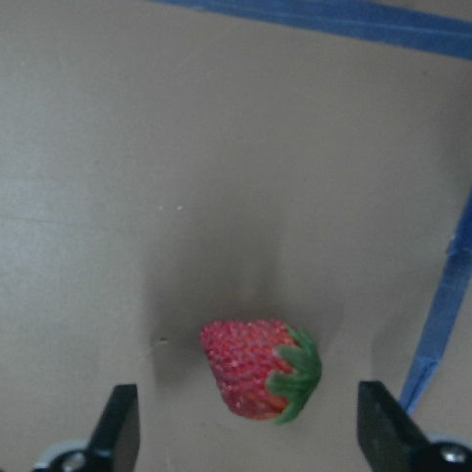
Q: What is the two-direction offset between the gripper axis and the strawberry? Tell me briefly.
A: Slide 0.4cm right and 2.3cm up.
